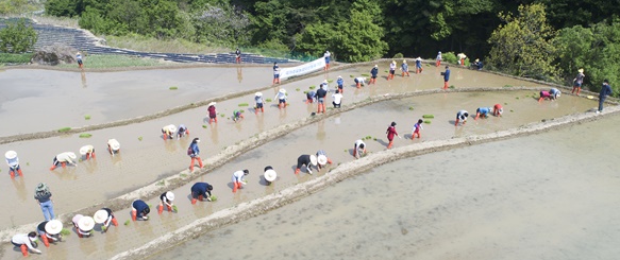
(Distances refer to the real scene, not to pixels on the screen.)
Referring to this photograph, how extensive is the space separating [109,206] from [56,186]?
3.21 metres

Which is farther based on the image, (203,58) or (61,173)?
(203,58)

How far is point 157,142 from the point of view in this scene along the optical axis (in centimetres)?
1896

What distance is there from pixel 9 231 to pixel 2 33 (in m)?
38.6

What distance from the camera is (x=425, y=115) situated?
2196cm

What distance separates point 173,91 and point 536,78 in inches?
937

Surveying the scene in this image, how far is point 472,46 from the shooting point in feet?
143

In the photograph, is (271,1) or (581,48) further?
(271,1)

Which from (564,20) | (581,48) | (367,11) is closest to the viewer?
(581,48)

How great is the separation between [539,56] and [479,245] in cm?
2182

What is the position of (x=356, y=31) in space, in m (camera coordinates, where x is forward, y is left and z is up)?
(39.14, -4.16, 8.80)

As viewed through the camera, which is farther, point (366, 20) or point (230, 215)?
point (366, 20)

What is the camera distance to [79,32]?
165 ft

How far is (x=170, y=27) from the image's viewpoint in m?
51.3

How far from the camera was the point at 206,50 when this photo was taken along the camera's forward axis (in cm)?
4091

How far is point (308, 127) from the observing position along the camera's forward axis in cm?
2064

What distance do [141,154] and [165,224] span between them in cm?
565

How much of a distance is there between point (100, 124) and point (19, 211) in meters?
7.35

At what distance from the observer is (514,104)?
79.2ft

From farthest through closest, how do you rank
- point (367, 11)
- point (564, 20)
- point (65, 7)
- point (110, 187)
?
point (65, 7) > point (367, 11) > point (564, 20) > point (110, 187)

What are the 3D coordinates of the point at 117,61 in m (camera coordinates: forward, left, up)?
(36.61, 16.00, 5.75)

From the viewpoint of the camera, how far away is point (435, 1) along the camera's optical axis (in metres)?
41.5

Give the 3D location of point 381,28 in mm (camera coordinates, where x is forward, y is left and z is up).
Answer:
(44010, -7129, 10211)
